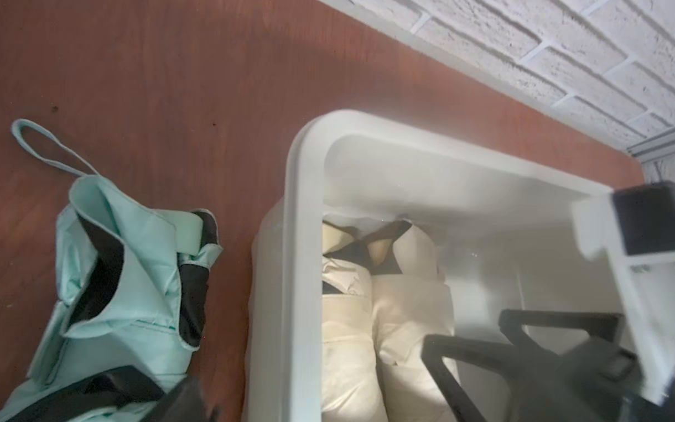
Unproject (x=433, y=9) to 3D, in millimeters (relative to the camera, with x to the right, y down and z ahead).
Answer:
(118, -231, 427)

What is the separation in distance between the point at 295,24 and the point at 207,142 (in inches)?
5.83

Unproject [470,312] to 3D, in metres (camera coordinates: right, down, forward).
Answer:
(0.131, 0.092, 0.365)

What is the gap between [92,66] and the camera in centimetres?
26.3

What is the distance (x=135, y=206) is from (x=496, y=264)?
1.078ft

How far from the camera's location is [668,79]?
1.776 feet

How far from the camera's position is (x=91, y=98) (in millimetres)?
259

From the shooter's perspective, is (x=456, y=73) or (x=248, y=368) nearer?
(x=248, y=368)

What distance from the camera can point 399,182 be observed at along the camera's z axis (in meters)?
0.227

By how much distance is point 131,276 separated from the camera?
159 mm

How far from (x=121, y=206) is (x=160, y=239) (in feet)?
0.089

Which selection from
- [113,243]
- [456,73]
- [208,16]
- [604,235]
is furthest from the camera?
[456,73]

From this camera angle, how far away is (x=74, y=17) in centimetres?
26.4

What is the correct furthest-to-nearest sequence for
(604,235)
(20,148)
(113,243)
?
(20,148), (604,235), (113,243)

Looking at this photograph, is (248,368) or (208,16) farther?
(208,16)

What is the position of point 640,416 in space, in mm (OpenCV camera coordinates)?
(149, 93, 179)

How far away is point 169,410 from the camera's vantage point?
8.7 cm

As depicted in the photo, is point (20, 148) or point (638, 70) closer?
point (20, 148)

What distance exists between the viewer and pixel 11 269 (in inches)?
8.82

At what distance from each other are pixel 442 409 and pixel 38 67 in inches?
13.34

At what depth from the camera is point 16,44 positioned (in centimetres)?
24.6

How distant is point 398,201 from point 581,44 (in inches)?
16.83

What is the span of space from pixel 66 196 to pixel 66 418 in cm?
13.4
